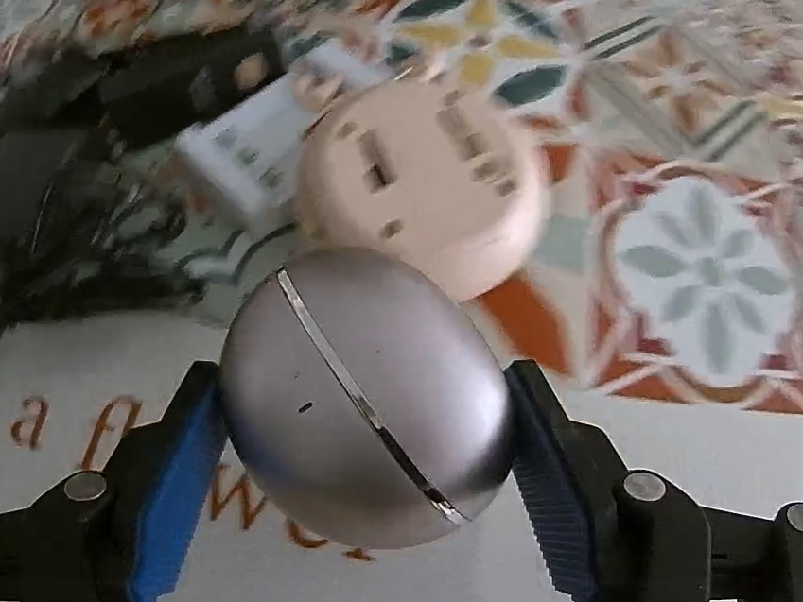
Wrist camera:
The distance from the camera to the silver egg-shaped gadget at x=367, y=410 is 9 cm.
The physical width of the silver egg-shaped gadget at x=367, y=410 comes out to 5 cm.
